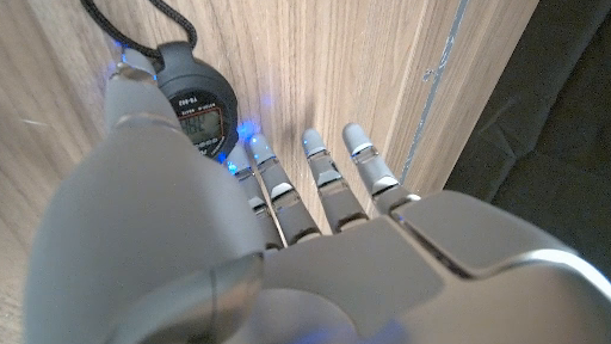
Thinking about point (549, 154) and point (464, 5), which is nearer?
point (464, 5)

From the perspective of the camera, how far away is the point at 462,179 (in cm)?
67.9

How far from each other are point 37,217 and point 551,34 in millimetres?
663

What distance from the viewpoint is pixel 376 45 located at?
241mm

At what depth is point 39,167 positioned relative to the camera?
0.112m

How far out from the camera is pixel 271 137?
0.209m

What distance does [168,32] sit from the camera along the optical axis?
0.408 feet

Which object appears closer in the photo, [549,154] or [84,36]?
[84,36]

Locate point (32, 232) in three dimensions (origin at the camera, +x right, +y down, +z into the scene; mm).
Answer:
(-142, 29, 122)

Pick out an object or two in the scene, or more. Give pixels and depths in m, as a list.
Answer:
- black stopwatch (199, 104): 0.127 m

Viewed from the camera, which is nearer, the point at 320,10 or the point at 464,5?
the point at 320,10

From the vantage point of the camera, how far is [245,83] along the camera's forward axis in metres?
0.168

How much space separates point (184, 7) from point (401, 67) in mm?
227

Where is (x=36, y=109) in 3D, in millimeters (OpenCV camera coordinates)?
(-117, -25, 102)

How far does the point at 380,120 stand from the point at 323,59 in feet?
0.425

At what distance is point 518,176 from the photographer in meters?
0.594

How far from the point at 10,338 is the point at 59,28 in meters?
0.172

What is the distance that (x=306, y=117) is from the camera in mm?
224
